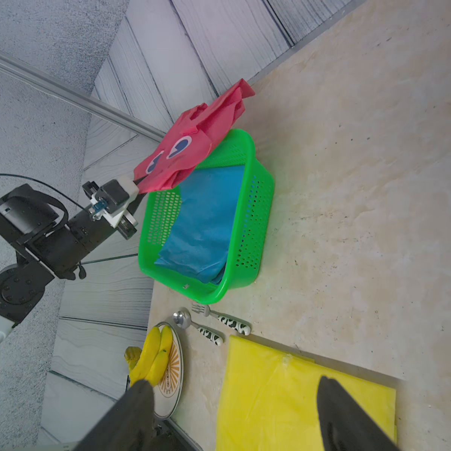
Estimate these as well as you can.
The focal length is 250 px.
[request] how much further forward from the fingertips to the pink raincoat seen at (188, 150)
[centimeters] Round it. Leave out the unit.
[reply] 35
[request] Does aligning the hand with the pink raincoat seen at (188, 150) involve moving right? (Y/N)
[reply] N
